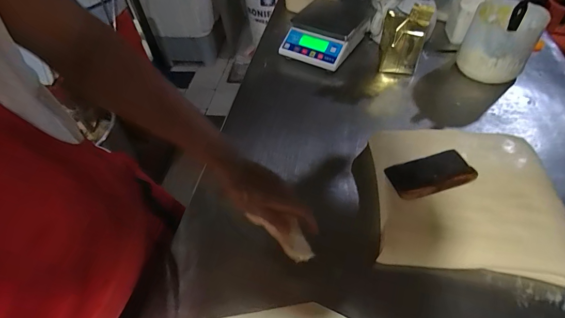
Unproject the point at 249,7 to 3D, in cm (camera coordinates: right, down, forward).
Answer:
(-21.9, -100.2, 205.8)

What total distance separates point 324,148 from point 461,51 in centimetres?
47.8

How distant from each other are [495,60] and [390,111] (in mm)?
274

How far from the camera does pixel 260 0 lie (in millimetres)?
2001

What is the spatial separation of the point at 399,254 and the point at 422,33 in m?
0.537

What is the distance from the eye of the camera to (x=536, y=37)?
2.254 feet

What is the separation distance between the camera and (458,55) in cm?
82.1

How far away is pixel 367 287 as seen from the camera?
500 mm

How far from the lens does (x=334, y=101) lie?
79.9cm

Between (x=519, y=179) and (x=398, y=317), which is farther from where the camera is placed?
(x=519, y=179)

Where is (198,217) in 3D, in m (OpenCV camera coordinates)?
(-0.145, 0.100, 0.550)

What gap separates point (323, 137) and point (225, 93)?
146.4 cm

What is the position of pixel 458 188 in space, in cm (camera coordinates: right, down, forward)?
(30.5, 5.2, 54.3)

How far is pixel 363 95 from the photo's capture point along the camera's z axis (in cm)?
78.9

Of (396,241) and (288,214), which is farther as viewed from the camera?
(396,241)

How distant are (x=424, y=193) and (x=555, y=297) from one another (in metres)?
0.235

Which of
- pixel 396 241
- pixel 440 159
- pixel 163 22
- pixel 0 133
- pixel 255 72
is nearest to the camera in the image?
pixel 0 133

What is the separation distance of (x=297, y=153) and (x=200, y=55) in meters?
1.648

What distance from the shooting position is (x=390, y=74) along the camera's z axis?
838 millimetres

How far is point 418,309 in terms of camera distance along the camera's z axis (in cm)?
46.9

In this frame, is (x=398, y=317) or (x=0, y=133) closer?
(x=0, y=133)

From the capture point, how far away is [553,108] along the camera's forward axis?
2.377 feet

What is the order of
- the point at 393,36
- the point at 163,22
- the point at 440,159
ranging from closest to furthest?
the point at 440,159 → the point at 393,36 → the point at 163,22
